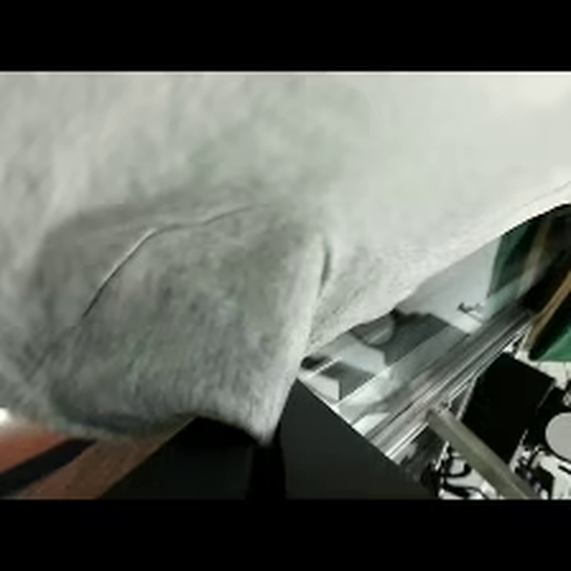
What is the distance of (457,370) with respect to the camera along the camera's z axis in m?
0.69

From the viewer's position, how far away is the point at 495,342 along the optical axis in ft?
2.53

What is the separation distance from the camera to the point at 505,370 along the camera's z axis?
73.5 cm

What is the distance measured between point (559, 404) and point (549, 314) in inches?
8.55

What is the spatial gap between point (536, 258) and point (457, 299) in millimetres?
251

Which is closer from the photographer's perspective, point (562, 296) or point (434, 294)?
point (434, 294)

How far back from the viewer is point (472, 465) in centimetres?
57.2

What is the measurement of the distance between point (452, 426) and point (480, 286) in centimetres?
14.7

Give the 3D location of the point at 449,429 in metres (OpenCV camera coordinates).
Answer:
(0.179, 0.131, 0.596)

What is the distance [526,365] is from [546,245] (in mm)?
165

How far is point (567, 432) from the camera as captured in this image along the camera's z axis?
68.9 centimetres

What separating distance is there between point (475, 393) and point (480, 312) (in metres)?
0.12

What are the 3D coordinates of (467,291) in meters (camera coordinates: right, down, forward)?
(0.199, -0.003, 0.605)

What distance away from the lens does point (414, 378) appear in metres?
0.58

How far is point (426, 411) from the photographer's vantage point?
2.033 feet

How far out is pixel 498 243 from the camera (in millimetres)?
622

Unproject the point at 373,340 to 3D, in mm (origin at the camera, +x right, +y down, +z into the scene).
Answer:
(81, 34, 466)

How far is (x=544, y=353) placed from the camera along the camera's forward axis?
900 mm

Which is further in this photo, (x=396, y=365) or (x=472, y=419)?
(x=472, y=419)

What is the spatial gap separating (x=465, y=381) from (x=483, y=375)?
0.06 metres

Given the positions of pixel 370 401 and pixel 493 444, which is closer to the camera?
pixel 370 401
